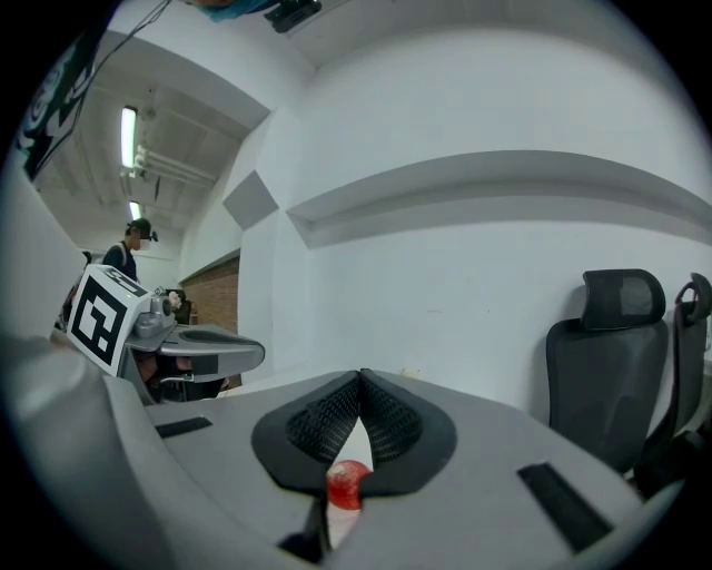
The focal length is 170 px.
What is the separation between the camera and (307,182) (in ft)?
2.183

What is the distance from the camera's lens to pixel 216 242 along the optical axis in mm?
1413

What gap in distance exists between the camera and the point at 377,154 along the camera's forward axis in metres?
0.500

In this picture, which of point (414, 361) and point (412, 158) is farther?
point (414, 361)

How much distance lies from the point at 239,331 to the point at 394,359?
89.9 centimetres

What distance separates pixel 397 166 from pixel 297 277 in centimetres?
63.5

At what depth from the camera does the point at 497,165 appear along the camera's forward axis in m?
0.365

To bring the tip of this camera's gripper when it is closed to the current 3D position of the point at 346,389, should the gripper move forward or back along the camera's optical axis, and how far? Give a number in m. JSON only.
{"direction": "back", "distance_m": 0.019}

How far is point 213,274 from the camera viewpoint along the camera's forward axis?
5.792 feet

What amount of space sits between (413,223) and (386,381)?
61.4 centimetres

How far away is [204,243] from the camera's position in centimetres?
173.4

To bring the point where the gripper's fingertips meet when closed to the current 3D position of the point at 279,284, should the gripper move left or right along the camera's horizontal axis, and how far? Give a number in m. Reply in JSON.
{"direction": "left", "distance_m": 0.348}

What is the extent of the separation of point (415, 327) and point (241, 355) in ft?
1.776

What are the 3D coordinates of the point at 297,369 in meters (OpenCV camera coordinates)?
(-0.283, 0.375, 0.706)

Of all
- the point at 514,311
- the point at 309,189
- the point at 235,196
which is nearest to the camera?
the point at 514,311

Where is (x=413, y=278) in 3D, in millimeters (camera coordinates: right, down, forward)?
(195, -31, 587)

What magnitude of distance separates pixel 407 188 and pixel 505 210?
0.357 metres

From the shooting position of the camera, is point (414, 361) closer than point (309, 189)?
Yes

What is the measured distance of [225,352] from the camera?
125 millimetres

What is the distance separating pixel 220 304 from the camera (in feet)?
5.203

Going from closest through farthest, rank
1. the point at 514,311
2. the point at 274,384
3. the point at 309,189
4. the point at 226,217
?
the point at 514,311 → the point at 274,384 → the point at 309,189 → the point at 226,217

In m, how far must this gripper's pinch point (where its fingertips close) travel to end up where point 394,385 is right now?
0.035

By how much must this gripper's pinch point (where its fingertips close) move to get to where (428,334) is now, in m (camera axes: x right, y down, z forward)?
(0.249, 0.110, 0.441)

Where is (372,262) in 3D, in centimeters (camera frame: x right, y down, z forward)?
(5.3, -10.2, 67.1)

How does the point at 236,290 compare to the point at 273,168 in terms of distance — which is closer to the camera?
the point at 273,168

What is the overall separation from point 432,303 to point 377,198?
465mm

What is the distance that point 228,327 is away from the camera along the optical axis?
1.466 m
